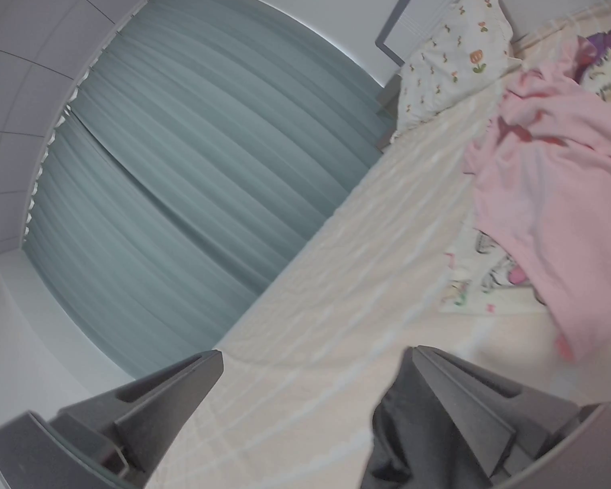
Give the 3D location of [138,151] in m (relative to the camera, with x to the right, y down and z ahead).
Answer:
(-1.172, -0.657, 1.153)

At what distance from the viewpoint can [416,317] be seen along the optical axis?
0.635 ft

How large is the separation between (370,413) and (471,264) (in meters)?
0.164

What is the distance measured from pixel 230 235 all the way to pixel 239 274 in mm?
265

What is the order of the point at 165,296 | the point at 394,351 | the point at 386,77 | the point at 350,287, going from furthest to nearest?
the point at 165,296
the point at 386,77
the point at 350,287
the point at 394,351

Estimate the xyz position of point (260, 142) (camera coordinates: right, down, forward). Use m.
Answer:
(-0.282, -0.636, 1.211)

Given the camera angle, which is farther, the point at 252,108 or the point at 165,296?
the point at 165,296

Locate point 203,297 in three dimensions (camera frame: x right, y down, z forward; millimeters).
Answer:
(-733, 373, 1383)

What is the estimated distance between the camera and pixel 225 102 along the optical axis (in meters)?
1.146

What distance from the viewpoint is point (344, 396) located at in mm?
191

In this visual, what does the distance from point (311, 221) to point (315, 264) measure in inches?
27.93

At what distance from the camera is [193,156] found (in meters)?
1.197

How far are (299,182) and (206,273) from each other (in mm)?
868

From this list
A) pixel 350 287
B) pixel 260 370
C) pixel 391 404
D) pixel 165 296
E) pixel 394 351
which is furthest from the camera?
pixel 165 296

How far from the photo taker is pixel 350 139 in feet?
4.122

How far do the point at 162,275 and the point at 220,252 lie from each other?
52.1 centimetres

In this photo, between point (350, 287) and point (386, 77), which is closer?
point (350, 287)

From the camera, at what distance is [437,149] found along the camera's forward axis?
0.427 m

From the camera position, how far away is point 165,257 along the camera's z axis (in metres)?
1.316

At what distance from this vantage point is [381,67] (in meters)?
1.001

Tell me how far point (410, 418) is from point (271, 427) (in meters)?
0.222

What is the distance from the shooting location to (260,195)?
1.275 metres

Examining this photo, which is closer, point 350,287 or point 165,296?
point 350,287
